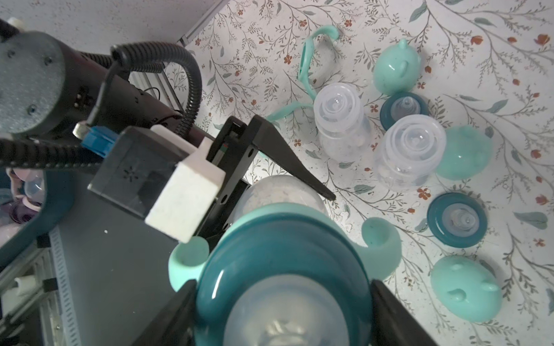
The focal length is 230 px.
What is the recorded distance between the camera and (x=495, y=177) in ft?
0.99

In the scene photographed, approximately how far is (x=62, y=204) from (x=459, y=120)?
86.3 cm

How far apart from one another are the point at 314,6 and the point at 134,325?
2.334ft

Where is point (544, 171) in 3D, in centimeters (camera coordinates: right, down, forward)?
(34.4, -0.1, 28.2)

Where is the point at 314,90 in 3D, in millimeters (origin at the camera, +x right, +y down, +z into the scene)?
(71, -144, 420)

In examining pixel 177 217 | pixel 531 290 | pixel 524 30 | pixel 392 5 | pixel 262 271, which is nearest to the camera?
pixel 262 271

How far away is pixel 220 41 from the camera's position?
52.7cm

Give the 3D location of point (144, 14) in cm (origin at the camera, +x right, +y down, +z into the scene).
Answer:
(-32.7, -36.5, 56.1)

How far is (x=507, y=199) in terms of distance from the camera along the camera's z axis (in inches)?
11.53

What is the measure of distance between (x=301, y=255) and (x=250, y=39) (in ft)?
1.69

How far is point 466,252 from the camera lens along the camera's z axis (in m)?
0.30

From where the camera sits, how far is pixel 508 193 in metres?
0.29

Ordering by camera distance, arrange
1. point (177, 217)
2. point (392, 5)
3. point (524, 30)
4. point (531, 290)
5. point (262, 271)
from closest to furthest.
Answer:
1. point (262, 271)
2. point (177, 217)
3. point (531, 290)
4. point (524, 30)
5. point (392, 5)

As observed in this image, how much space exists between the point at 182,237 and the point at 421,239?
0.34 meters

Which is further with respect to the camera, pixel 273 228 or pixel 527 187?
pixel 527 187

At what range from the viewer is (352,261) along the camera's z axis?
0.08 metres

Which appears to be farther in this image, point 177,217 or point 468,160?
point 468,160

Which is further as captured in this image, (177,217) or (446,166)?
(446,166)

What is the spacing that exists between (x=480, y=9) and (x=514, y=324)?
0.41m

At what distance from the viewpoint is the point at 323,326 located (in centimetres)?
7.3

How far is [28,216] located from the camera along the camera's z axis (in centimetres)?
61.2

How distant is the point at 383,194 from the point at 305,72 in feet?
0.73

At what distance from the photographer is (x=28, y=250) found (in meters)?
0.64
